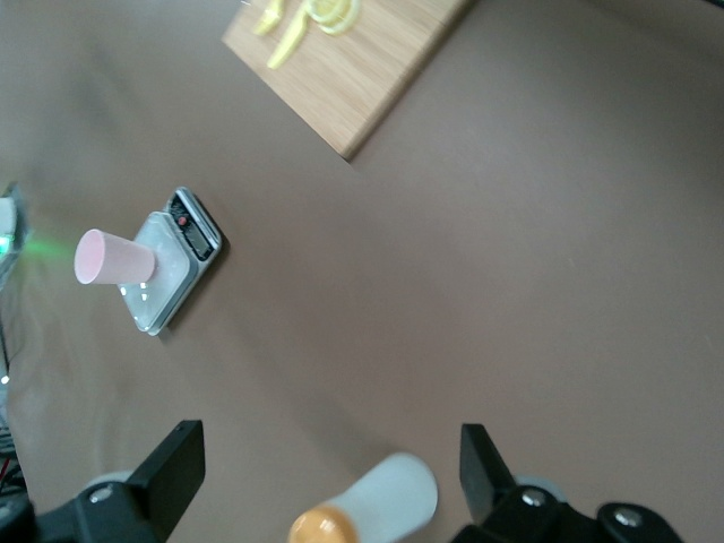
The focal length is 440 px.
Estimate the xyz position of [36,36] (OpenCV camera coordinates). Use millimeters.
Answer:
(-829, -598, 1098)

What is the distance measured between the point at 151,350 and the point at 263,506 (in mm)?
314

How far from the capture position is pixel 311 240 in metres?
0.559

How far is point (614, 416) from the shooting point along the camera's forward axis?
366 millimetres

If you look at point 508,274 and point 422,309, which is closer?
point 508,274

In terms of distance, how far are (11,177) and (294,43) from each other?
0.908m

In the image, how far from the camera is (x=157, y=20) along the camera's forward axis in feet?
2.686

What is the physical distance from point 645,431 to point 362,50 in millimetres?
499

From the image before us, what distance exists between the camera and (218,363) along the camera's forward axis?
2.022ft

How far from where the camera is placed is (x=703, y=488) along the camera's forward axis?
1.086 ft

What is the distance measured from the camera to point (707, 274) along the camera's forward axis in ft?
1.135

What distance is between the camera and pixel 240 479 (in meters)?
0.569

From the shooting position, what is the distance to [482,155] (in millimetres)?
456

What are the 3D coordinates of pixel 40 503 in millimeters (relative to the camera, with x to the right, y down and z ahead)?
(-601, 427, 804)

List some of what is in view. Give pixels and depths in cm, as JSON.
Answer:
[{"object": "scale", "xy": [172, 269], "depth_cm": 63.8}, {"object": "cup", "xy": [114, 258], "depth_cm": 59.6}]

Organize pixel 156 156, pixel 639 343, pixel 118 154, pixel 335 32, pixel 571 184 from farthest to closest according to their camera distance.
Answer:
pixel 118 154, pixel 156 156, pixel 335 32, pixel 571 184, pixel 639 343

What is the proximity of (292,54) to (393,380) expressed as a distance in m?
0.452

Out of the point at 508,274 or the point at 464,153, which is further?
the point at 464,153
